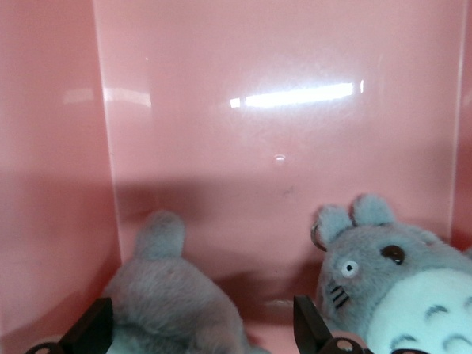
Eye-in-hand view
distance gripper fingertips→the grey plush at (175, 317), in metres? Tell me briefly.
Looks like 0.024 m.
